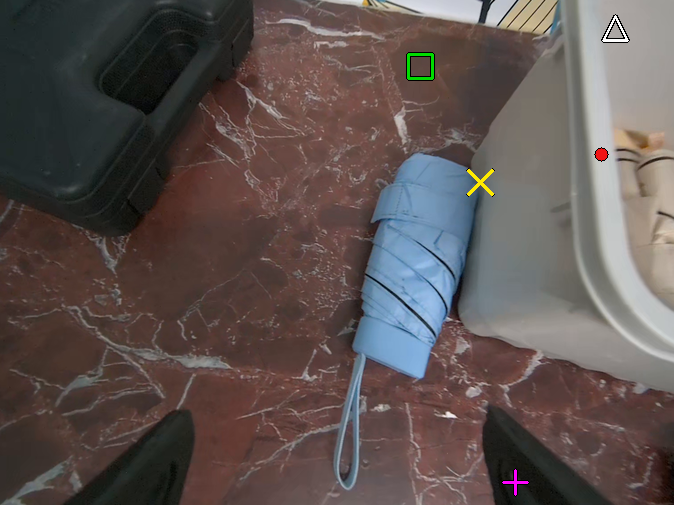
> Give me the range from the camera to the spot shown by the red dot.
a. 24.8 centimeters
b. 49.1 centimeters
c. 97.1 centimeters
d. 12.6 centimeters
d
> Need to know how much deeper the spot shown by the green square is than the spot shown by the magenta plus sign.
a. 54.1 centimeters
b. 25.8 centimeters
b
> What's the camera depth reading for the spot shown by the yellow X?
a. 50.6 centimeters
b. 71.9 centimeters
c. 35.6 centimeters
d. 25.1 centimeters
d
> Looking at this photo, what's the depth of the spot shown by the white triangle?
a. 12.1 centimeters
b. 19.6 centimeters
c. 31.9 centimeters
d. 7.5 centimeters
b
